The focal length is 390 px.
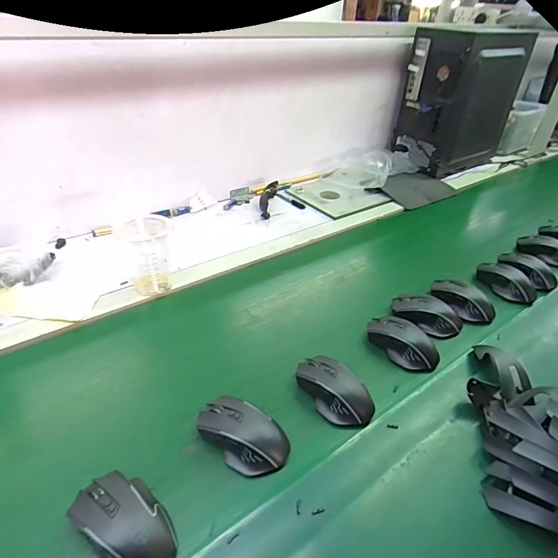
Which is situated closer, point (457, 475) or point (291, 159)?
point (457, 475)

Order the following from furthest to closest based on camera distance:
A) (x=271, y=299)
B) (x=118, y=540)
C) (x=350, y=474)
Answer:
(x=271, y=299) > (x=350, y=474) > (x=118, y=540)

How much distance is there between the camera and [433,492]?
0.439 m

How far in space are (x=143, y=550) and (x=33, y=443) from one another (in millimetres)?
305

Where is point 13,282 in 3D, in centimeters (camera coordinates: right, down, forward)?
(-45.8, 0.6, 67.4)

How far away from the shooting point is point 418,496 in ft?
1.418

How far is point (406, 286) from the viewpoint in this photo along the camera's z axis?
0.763m

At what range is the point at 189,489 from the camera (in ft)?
1.428

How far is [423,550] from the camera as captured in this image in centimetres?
39.4

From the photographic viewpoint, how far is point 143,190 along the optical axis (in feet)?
2.952

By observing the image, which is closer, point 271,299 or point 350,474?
point 350,474

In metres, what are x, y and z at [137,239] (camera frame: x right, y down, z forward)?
(-0.230, -0.064, 0.633)

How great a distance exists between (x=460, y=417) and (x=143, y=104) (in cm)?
80.6

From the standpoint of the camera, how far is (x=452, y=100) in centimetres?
109.2

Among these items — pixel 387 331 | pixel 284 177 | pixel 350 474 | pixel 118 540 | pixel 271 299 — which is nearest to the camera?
pixel 118 540

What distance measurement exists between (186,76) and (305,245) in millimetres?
433

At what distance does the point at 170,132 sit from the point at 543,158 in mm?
1355

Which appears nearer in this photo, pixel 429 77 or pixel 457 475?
pixel 457 475

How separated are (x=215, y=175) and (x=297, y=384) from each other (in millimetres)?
620

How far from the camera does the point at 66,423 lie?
1.920 feet

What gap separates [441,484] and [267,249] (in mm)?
544

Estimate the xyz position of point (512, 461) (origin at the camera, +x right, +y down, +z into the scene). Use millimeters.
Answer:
(257, 201, 428)

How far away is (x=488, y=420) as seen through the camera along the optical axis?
485 mm
